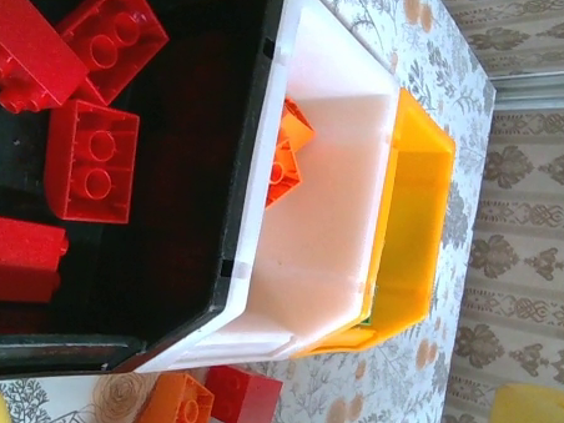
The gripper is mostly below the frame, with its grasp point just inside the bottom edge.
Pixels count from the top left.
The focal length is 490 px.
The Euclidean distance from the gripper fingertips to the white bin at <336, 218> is 211 mm.
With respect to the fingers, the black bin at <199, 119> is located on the left.
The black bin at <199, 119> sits 205 mm from the camera.
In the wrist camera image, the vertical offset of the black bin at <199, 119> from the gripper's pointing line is 25 mm up.
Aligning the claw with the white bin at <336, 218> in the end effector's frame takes 55 mm right and 49 mm down.
